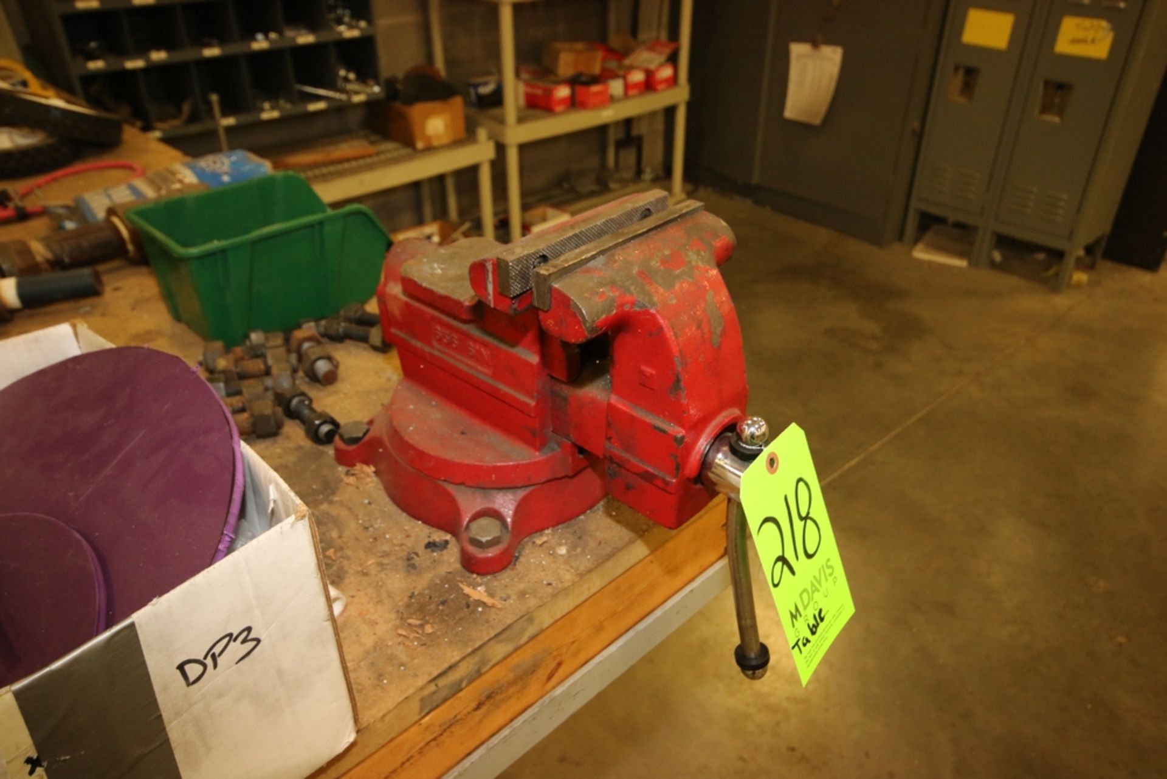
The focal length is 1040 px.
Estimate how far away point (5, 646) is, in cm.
60.4
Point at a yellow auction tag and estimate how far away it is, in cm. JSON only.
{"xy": [797, 548], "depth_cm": 68.2}
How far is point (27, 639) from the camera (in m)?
0.604
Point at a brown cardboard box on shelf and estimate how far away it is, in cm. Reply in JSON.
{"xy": [423, 123], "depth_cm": 201.8}
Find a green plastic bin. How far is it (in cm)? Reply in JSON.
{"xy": [259, 255], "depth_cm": 98.4}
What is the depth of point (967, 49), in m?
2.123
